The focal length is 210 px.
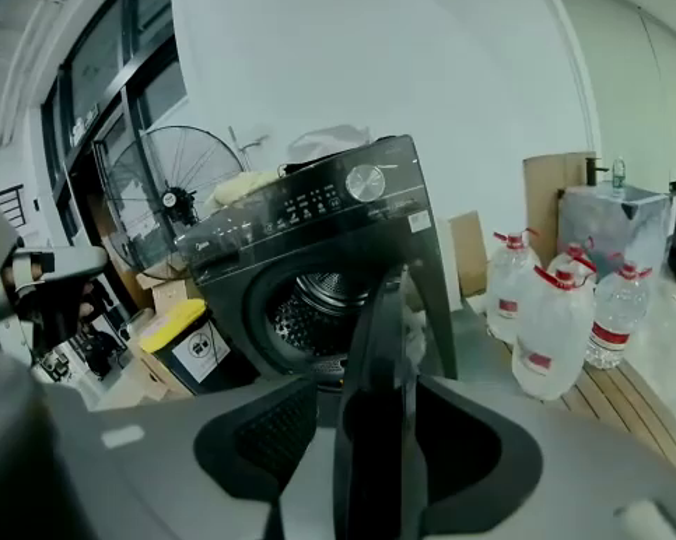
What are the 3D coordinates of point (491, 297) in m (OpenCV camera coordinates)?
(0.707, 0.125, 0.818)

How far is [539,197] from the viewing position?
33.47 inches

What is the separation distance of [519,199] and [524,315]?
0.780m

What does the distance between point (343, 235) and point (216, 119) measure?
4.029 feet

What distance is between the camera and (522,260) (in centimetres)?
67.3

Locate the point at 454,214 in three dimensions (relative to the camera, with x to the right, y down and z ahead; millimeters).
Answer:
(621, -306, 1019)

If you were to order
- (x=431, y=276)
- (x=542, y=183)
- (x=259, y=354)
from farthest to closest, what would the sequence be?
1. (x=542, y=183)
2. (x=259, y=354)
3. (x=431, y=276)

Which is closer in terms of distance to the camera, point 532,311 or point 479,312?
point 532,311

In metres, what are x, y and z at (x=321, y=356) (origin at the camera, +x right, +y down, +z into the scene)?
(-0.058, 0.274, 0.649)

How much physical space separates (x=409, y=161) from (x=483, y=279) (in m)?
1.083

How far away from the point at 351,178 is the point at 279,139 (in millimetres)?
924

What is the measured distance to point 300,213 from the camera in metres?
0.383

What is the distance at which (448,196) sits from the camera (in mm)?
988

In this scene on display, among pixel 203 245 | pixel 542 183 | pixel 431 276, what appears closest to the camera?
pixel 431 276

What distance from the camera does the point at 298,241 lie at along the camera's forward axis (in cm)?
40.4

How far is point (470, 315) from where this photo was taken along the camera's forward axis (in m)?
1.019

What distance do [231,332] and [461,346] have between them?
0.976m

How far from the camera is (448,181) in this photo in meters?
0.956

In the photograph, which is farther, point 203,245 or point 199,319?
point 199,319

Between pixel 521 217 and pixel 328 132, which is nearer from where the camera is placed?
pixel 328 132

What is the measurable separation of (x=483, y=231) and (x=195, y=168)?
5.286ft

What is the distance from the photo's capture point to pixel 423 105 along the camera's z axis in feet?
2.713

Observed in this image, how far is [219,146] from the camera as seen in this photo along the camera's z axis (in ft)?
3.152
